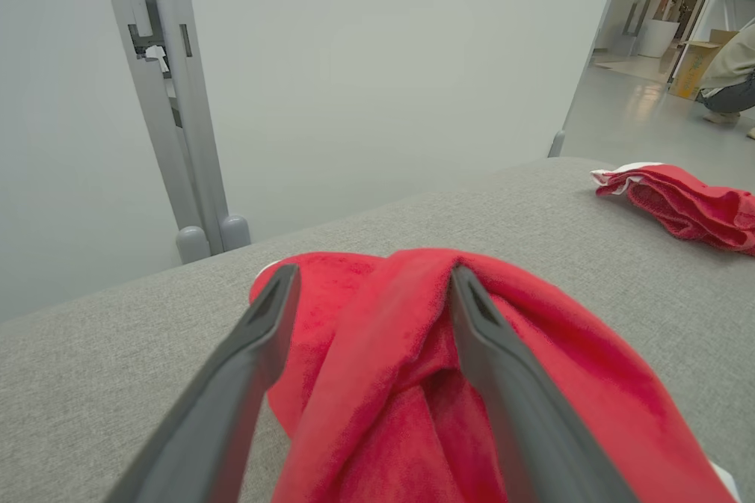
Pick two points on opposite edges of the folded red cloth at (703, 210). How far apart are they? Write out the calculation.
True size ≈ 5.1 cm
Edges: (694, 240), (712, 186)
Apparent size = √((712 − 694)² + (240 − 186)²) = 57 px
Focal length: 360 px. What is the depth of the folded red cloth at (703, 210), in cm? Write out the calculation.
Distance = focal length × true size / apparent size = 360 × 5.1 / 57 = 32.2 cm
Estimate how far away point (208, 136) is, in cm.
48.3
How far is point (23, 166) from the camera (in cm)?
38.2
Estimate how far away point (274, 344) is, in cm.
8.1
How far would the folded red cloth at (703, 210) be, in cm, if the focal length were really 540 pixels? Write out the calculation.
Distance = focal length × true size / apparent size = 540 × 5.1 / 57 = 48.3 cm
